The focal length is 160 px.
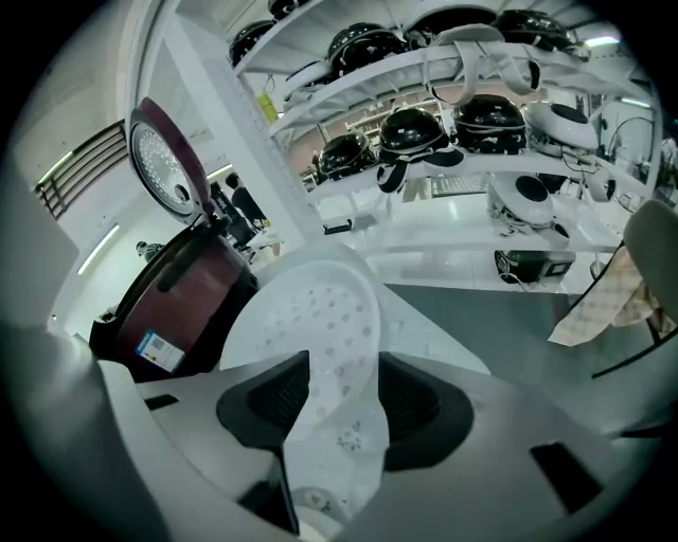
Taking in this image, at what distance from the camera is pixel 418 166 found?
541mm

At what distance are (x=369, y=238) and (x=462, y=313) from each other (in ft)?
2.434

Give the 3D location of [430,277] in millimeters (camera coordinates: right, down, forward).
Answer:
(691, 13, 1165)

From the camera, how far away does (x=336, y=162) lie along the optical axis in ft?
2.556

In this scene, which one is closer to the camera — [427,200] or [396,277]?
[427,200]

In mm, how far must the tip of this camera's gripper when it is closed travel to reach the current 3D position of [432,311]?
971

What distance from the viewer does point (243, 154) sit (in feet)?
2.081

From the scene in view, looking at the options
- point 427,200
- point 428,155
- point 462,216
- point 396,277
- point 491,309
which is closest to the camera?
point 428,155

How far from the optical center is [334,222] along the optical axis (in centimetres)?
80.3

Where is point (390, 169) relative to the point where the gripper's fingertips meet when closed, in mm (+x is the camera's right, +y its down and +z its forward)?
(207, -496, 476)

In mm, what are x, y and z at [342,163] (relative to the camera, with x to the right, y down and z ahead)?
(2, -620, 775)

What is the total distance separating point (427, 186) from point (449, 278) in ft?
2.718

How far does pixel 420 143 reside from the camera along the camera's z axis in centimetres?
50.9

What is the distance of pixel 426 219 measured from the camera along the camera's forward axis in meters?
0.927

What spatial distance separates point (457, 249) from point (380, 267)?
770 mm

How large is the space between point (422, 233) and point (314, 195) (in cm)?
67.7

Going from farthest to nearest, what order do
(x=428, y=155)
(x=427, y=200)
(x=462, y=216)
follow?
(x=427, y=200) → (x=462, y=216) → (x=428, y=155)

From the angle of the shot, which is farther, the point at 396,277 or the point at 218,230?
the point at 396,277

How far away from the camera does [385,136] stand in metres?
0.600

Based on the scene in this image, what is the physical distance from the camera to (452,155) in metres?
0.398

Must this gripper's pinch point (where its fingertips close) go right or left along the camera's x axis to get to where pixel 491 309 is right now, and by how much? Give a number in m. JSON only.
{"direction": "right", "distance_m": 0.863}

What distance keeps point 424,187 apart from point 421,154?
0.864 meters

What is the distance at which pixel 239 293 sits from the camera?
0.896 ft

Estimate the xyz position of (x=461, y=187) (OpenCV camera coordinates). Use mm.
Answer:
(958, -713, 1021)

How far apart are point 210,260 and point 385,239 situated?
0.910 metres

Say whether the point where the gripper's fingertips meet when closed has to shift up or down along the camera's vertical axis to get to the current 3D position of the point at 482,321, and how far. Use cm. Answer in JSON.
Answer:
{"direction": "down", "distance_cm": 19.9}

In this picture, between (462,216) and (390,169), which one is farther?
(462,216)
